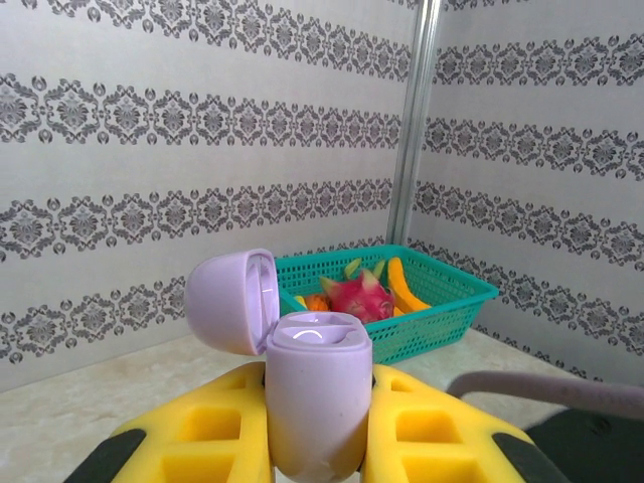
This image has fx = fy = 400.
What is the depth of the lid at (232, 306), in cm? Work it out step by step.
True span: about 2.0 cm
Endpoints: (232, 254), (232, 352)
Span in pixels = 352 - 254 = 98 px
Depth = focal length * true span / span in pixels = 400 * 2.0 / 98 = 8.2 cm
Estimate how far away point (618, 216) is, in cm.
61.3
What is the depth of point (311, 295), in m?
0.682
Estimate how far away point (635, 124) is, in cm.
58.1
